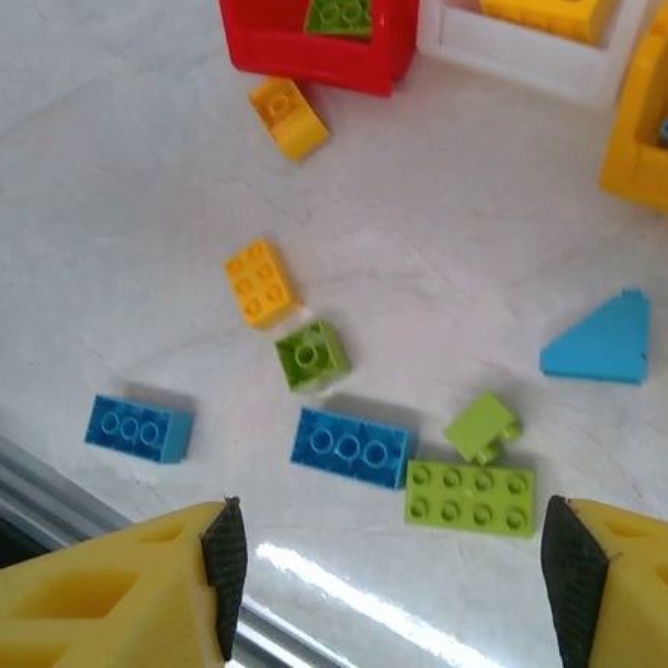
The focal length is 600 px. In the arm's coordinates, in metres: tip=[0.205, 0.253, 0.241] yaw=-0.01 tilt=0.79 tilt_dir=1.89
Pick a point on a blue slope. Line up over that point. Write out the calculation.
Blue slope: at (602, 343)
Spot straight below the gripper: (527, 492)
Gap right in the picture ~ 0.040 m
Gap up in the picture ~ 0.066 m
Picture right, in the arm's axes = (cos(yaw), sin(yaw)) = (cos(-0.01), sin(-0.01)) = (1.000, -0.010)
Picture up, in the arm's axes = (-sin(yaw), cos(yaw)) = (0.010, 1.000)
Move = gap right * picture right + gap up * picture up = 0.040 * (1.000, -0.010) + 0.066 * (0.010, 1.000) = (0.041, 0.066) m
Target = tip + move = (0.205, 0.253) + (0.041, 0.066) = (0.246, 0.319) m
Distance to move = sqrt(0.041**2 + 0.066**2) = 0.078 m
Lined up before moving (within 0.02 m)? 0.078 >= 0.02, so no
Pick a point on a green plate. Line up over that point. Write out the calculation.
Green plate: at (470, 496)
Spot straight below the gripper: (527, 492)
Gap right in the picture ~ -0.028 m
Gap up in the picture ~ -0.002 m
Picture right, in the arm's axes = (cos(yaw), sin(yaw)) = (cos(-0.01), sin(-0.01)) = (1.000, -0.010)
Picture up, in the arm's axes = (-sin(yaw), cos(yaw)) = (0.010, 1.000)
Move = gap right * picture right + gap up * picture up = -0.028 * (1.000, -0.010) + (-0.002) * (0.010, 1.000) = (-0.028, -0.002) m
Target = tip + move = (0.205, 0.253) + (-0.028, -0.002) = (0.177, 0.251) m
Distance to move = sqrt((-0.028)**2 + (-0.002)**2) = 0.028 m
Lined up before moving (within 0.02 m)? 0.028 >= 0.02, so no
